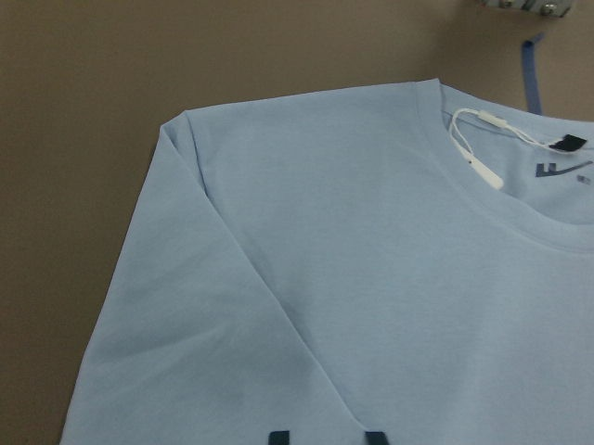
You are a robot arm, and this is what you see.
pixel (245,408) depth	20.0cm
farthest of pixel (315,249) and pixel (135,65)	pixel (135,65)
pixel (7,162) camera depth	23.7cm
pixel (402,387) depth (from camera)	21.0cm
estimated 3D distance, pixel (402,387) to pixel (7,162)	24.0cm
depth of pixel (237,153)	25.4cm
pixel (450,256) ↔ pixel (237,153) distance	13.5cm
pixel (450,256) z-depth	24.1cm
